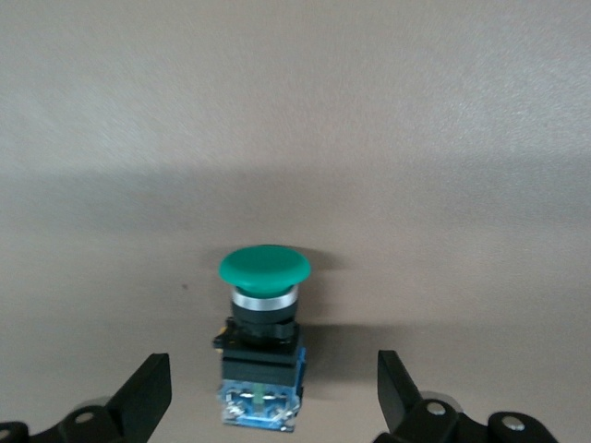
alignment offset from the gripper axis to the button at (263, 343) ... left 0.5 cm, up 1.3 cm
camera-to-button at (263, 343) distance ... 15.3 cm
